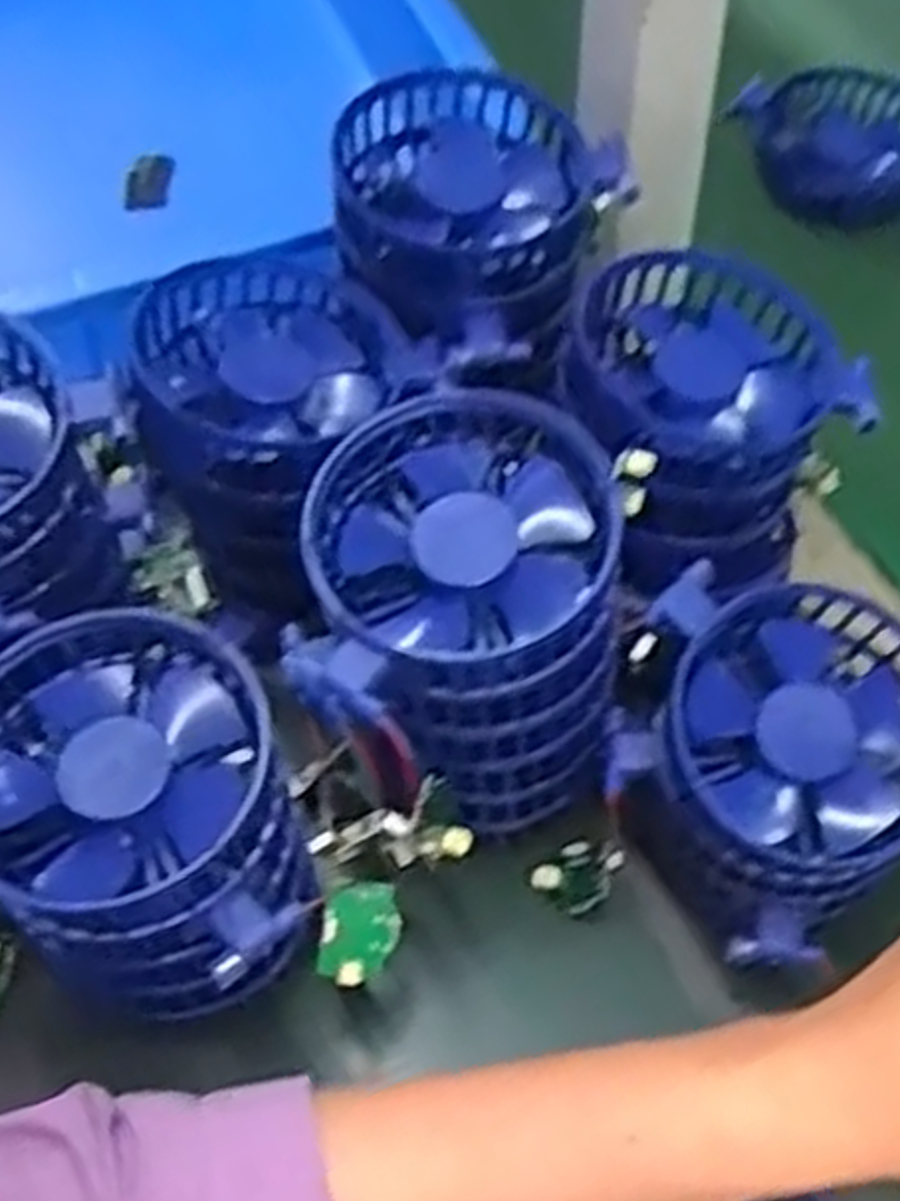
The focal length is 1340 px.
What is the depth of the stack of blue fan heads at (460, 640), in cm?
44.3
